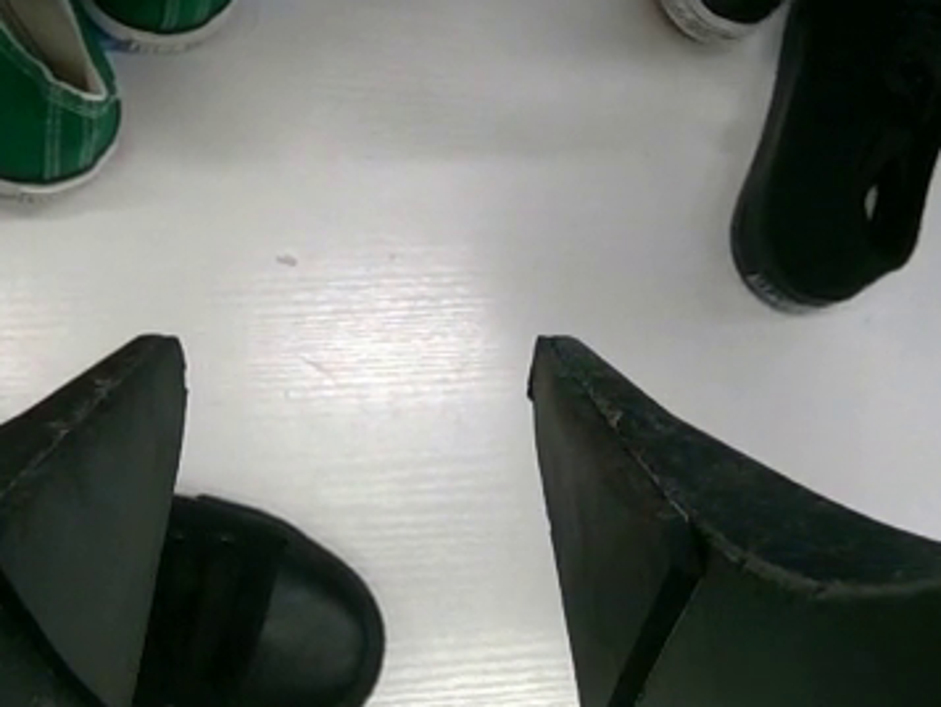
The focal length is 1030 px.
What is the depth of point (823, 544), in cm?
7.3
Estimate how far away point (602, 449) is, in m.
0.103
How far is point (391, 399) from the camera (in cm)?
42.4
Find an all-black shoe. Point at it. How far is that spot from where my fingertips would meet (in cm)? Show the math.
Where the fingertips would meet: at (357, 357), depth ≈ 14.9 cm
All-black shoe: at (873, 72), depth ≈ 48.1 cm
Forward = object depth - fingertip depth = 48.1 - 14.9 = 33.2 cm
Right of the fingertips ≈ 22.9 cm
Down from the fingertips ≈ -9.7 cm
Straight-line distance = sqrt(forward^2 + right^2 + down^2) = sqrt(33.2^2 + 22.9^2 + (-9.7)^2) = 41.5 cm
